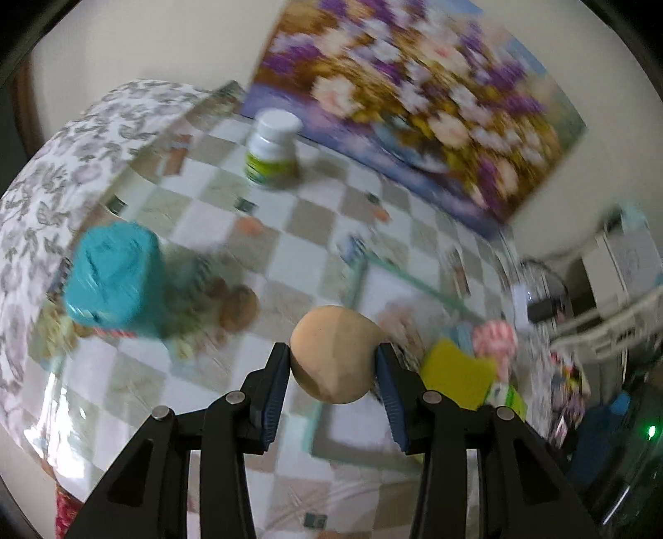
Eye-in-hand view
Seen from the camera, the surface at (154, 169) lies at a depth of 26 cm.
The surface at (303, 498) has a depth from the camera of 19 cm.
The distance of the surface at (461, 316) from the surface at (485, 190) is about 27 cm.
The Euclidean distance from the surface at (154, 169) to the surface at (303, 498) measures 43 cm.
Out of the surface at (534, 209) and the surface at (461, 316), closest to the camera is the surface at (461, 316).
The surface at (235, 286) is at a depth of 26 cm.
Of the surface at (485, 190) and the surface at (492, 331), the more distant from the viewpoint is the surface at (485, 190).
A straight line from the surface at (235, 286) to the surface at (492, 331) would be 37 cm long.
